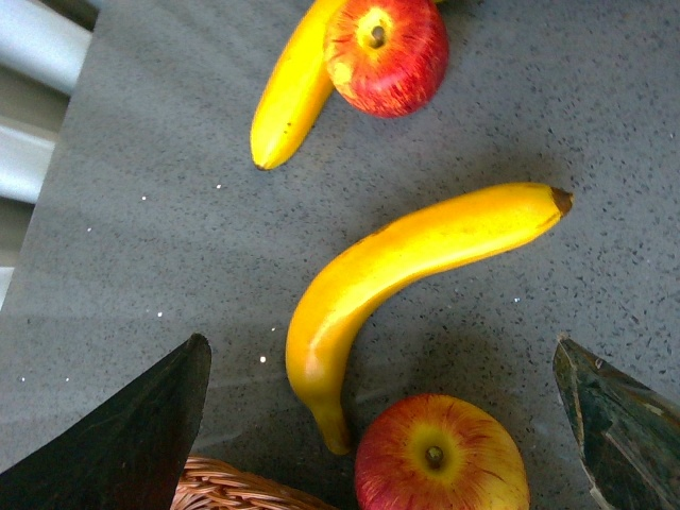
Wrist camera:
The point at (317, 481) — depth? Give it in cm. -> 25.9 cm
Can you tell how far the point at (158, 282) is from the camera? Give it in cm. -> 35.9 cm
How long would a straight line from the point at (520, 16) to the point at (158, 282) be? Give it in cm. -> 32.7 cm
Please tell me whether the point at (242, 373) or the point at (524, 167) is farther from the camera. -> the point at (242, 373)
Could you estimate how far the point at (425, 437) is from the camera? Give it in cm. -> 18.4 cm
Give the depth of the point at (186, 196) relative to the camera. Give it in cm. -> 36.2 cm
What is the depth value of the point at (520, 16)? Give it in cm. -> 25.2 cm
